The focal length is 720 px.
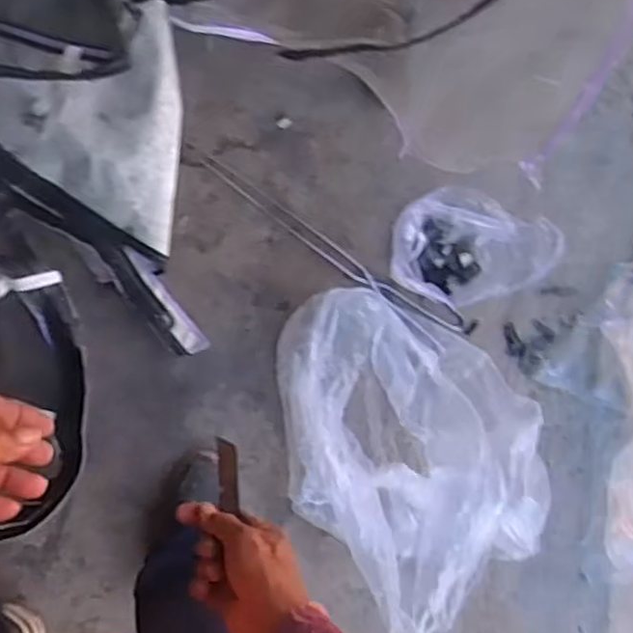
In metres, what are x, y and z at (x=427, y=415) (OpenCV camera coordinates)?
(0.196, 0.174, 1.269)

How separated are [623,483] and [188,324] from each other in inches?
32.31

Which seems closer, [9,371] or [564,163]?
[9,371]

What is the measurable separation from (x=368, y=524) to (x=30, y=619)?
0.553m

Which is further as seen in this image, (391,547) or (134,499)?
(134,499)

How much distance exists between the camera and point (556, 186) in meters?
1.392

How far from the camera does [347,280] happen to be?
1.308 m

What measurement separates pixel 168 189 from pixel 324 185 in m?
0.285

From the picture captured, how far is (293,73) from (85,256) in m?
0.483

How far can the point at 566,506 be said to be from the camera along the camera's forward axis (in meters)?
1.294

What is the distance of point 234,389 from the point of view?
50.06 inches

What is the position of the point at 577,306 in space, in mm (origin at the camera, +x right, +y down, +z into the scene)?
(479, -18, 1336)

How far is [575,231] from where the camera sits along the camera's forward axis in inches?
53.62

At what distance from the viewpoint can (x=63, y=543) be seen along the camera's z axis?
122.4 centimetres

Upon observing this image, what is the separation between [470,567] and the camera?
106.7cm

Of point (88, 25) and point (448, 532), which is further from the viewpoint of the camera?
point (88, 25)

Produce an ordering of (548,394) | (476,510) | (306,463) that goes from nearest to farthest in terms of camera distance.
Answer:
(476,510), (306,463), (548,394)

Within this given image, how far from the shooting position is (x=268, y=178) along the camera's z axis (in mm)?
1308

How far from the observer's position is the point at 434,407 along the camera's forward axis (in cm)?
125.7

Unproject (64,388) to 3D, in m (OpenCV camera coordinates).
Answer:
(-0.416, 0.118, 1.176)

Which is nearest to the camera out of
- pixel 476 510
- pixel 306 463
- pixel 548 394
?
pixel 476 510

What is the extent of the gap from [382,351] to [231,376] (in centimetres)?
27.0

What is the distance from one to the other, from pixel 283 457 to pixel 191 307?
309 mm
